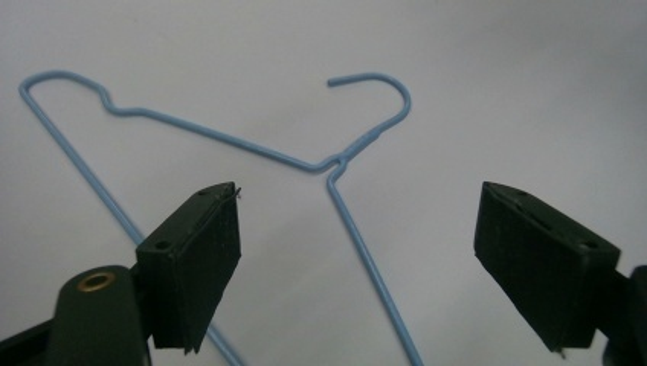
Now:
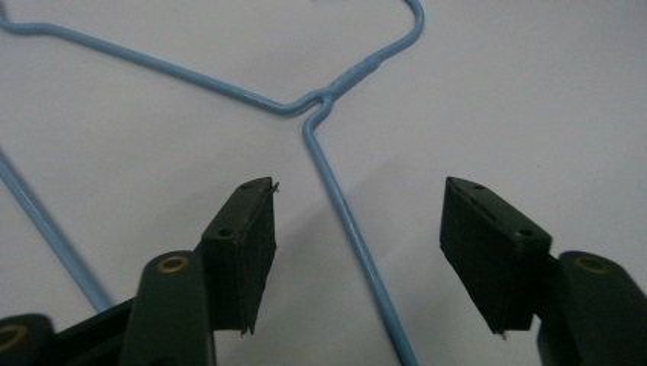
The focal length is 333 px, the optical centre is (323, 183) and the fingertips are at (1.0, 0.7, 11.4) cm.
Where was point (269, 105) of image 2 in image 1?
[301, 165]
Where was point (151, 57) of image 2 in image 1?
[217, 131]
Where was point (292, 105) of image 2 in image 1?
[317, 165]
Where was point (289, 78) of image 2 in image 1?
[314, 145]
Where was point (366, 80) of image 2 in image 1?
[370, 147]
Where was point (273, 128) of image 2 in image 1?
[304, 182]
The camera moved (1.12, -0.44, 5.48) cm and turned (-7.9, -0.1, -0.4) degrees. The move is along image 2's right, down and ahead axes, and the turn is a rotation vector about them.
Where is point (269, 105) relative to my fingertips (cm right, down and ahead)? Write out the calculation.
In image 1: (301, 165)
Lens distortion: small
Without the rotation = (301, 165) rotated by (7.9, 0.1, 0.4) degrees = (302, 118)
Disparity in x = 302 - 269 = 33 px
Pixels from centre = 302 - 323 = -21 px
Depth = (focal length * move right - pixels from centre * move ahead) / disparity = (333 * 1.12 - (-21) * 5.48) / 33 = (372.96 - (-115.08)) / 33 = 488.04 / 33 = 14.8 cm
Right of the camera = (x - centre x) * depth / focal length = (269 - 323) * 14.8 / 333 = -2.4 cm
Down from the camera = (y - centre y) * depth / focal length = (105 - 183) * 14.8 / 333 = -3.5 cm
Offset = (right, down, depth) - fingertips = (-2.4, -3.5, 14.8) - (1.0, 0.7, 11.4) = (-3.4, -4.2, 3.4) cm
Between the fingers? no
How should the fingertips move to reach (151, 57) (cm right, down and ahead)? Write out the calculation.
In image 1: (217, 131)
Lens distortion: small
Without the rotation = (217, 131) rotated by (7.9, 0.1, 0.4) degrees = (215, 82)
Disparity in x = 215 - 151 = 64 px
Pixels from centre = 215 - 323 = -108 px
Depth = (focal length * move right - pixels from centre * move ahead) / disparity = (333 * 1.12 - (-108) * 5.48) / 64 = (372.96 - (-591.84)) / 64 = 964.8 / 64 = 15.1 cm
Right of the camera = (x - centre x) * depth / focal length = (151 - 323) * 15.1 / 333 = -7.8 cm
Down from the camera = (y - centre y) * depth / focal length = (57 - 183) * 15.1 / 333 = -5.7 cm
Offset = (right, down, depth) - fingertips = (-7.8, -5.7, 15.1) - (1.0, 0.7, 11.4) = (-8.8, -6.4, 3.7) cm
Between the fingers? no
